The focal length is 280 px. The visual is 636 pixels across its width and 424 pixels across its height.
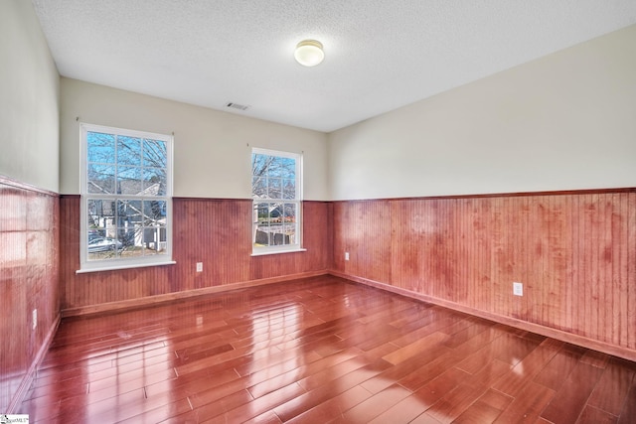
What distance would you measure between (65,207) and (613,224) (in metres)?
5.11

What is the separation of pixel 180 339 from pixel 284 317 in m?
1.00

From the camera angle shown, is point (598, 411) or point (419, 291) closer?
point (598, 411)

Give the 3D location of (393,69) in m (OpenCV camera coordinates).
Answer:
(0.75, -1.43, 2.85)

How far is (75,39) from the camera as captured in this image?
2373 millimetres

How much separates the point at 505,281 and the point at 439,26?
2451 millimetres

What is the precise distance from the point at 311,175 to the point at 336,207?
71 cm

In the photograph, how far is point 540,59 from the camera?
8.70 ft

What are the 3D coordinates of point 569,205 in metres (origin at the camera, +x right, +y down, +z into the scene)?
(2.22, -0.06, 2.51)

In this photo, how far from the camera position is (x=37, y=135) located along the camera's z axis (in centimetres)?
215

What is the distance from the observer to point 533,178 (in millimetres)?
2723

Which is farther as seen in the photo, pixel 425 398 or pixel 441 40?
pixel 441 40

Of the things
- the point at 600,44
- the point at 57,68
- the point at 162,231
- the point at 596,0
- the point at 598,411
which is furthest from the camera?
the point at 162,231

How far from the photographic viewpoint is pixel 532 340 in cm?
250

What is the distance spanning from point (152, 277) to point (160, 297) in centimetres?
27

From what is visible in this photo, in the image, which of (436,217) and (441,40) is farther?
(436,217)

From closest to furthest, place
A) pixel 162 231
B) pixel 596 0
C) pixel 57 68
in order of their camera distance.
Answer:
pixel 596 0 < pixel 57 68 < pixel 162 231

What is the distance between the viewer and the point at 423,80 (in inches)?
122

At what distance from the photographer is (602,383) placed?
1882mm

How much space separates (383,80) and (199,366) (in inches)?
125

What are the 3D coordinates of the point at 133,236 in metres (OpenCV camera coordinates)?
(-2.24, 0.30, 3.45)

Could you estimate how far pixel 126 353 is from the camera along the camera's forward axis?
2.25 metres

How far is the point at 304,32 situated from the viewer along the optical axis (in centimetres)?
228
